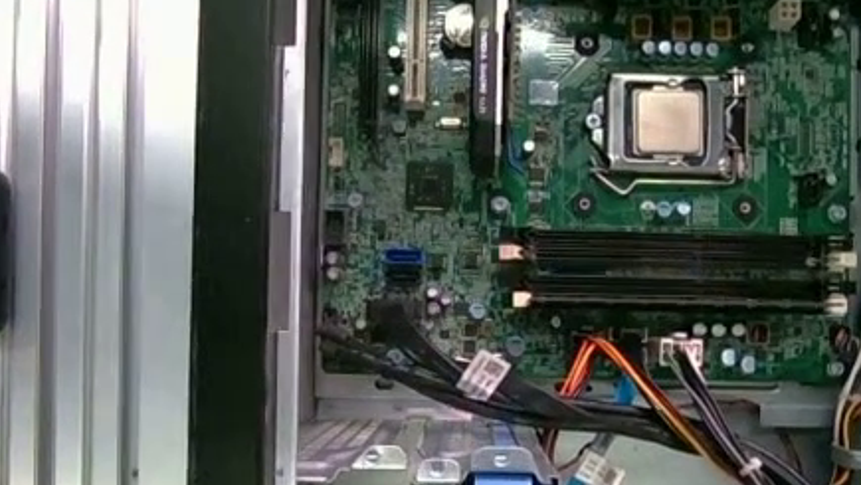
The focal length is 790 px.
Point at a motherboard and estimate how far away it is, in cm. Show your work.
Position in the image: (590, 54)
Endpoints: (328, 106), (852, 114)
Size in pixels = √((852 - 328)² + (114 - 106)²) = 524 px
True size ≈ 24.3 cm
Distance from the camera = focal length · true size / size in pixels = 790 · 24.3 / 524 = 36.6 cm
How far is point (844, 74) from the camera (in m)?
0.36
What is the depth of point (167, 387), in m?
0.37
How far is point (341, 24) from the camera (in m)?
0.36
